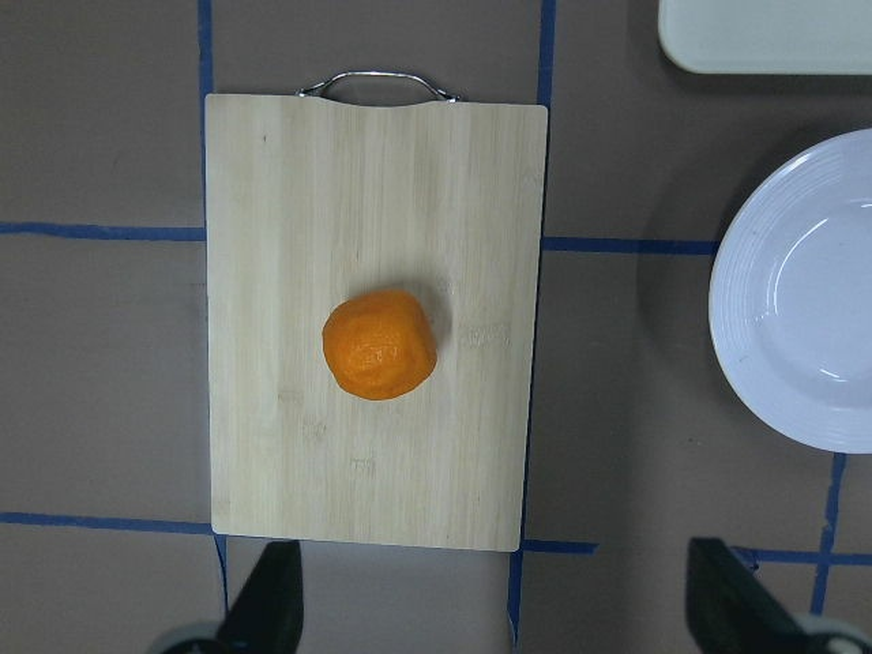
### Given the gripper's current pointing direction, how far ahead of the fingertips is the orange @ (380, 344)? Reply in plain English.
Moving straight along its axis, the tool tip reaches the level of the orange @ (380, 344) after 0.246 m.

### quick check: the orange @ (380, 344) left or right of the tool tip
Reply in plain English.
From the hand's current position, the orange @ (380, 344) is to the left.

